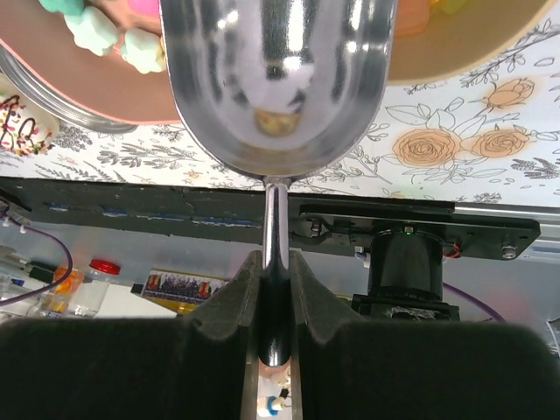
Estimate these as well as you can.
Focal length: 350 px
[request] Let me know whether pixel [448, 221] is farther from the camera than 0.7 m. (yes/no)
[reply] No
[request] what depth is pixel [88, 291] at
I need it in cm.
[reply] That's 84.6 cm.
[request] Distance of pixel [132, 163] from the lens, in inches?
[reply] About 12.3 in.
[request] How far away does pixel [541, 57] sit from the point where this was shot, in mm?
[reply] Approximately 151 mm.
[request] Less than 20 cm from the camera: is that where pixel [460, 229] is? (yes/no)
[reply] No
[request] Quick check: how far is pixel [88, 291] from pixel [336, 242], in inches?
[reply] The distance is about 28.8 in.
